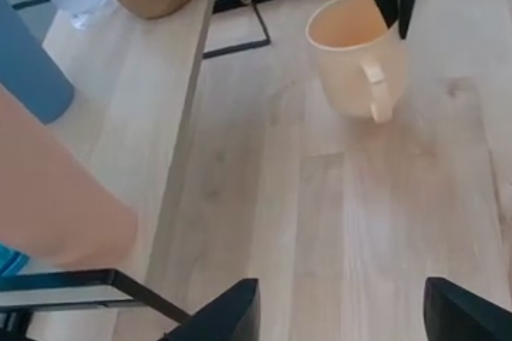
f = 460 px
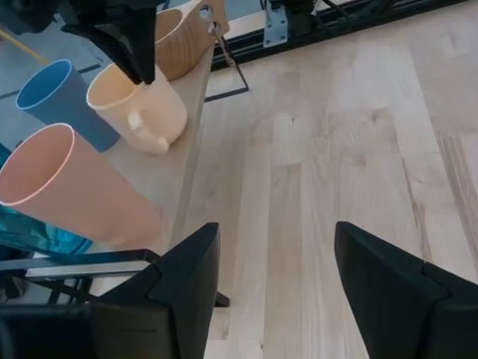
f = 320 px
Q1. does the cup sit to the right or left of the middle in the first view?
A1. right

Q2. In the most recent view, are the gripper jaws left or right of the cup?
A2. right

